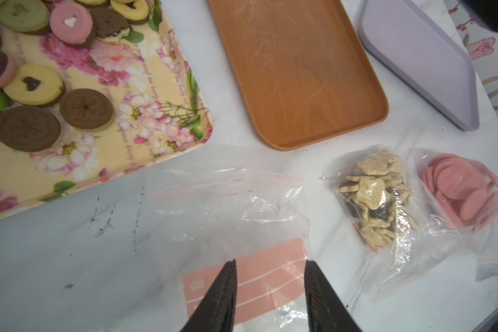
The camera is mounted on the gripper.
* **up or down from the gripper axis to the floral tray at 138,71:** up
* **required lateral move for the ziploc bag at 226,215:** left
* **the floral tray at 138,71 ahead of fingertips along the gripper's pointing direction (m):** 0.131
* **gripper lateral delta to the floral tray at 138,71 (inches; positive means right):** -4.8
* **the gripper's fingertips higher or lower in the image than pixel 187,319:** higher
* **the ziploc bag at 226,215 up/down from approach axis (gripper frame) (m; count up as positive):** -0.029
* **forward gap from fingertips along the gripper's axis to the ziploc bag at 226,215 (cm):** 7.3
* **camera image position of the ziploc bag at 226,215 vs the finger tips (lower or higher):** higher
